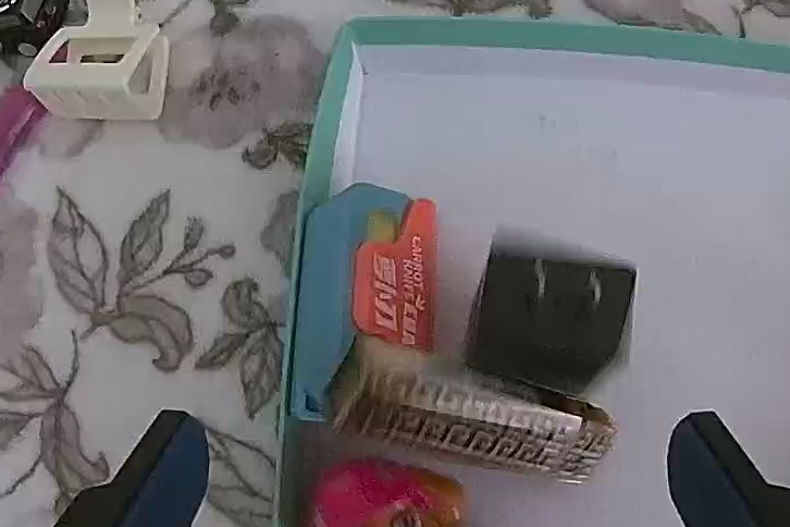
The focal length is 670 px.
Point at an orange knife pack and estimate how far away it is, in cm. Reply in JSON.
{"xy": [382, 299], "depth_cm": 18.5}
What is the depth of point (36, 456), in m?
0.20
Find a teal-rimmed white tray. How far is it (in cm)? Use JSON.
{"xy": [318, 191], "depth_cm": 20.3}
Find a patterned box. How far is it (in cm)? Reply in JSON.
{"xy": [481, 430], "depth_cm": 16.9}
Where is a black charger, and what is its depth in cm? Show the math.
Position in the image: (548, 313)
Endpoints: (476, 299), (624, 336)
Size in pixels = sqrt((624 - 476)^2 + (336 - 299)^2) = 153 px
Actual size: about 3.7 cm
Depth = focal length * actual size / size in pixels = 670 * 3.7 / 153 = 16.2 cm
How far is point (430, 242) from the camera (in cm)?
19.8
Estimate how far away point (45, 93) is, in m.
0.22
